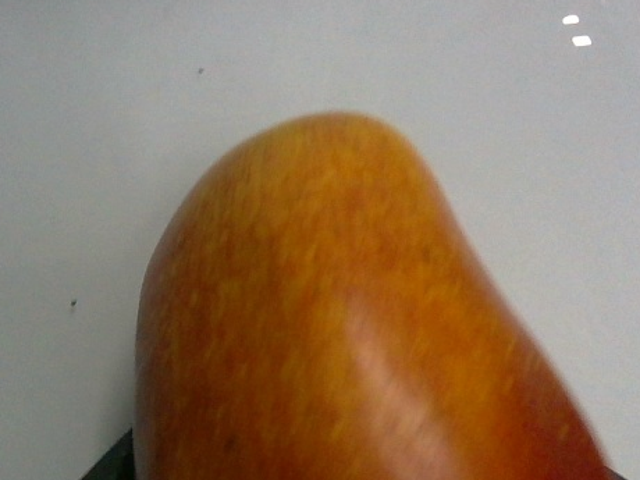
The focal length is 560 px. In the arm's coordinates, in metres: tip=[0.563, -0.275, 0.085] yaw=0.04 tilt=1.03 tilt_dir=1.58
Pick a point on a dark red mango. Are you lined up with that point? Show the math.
Dark red mango: at (365, 411)
Where the gripper would land, going straight down: (330, 450)
Error right in the image ≈ 0.000 m
Error up in the image ≈ -0.008 m (as if seen from straight overhead; perspective puts the point's pixel above the landing spot)
Image right, in the arm's axes = (cos(yaw), sin(yaw)) = (cos(0.04), sin(0.04)) = (0.999, 0.040)
Image up, in the arm's axes = (-sin(yaw), cos(yaw)) = (-0.040, 0.999)
Move = error right × image right + error up × image up = 0.000 × (0.999, 0.040) + (-0.008) × (-0.040, 0.999) = (0.000, -0.008) m
Target = tip + move = (0.563, -0.275) + (0.000, -0.008) = (0.563, -0.283) m
Length of the move = √(0.000² + (-0.008)²) = 0.008 m
Lined up (within 0.02 m)? 0.008 < 0.02, so yes
